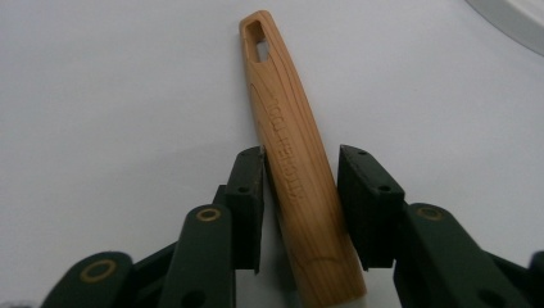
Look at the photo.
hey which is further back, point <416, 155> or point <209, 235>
point <416, 155>
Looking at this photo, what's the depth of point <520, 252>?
around 0.11m
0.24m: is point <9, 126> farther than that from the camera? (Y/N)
N
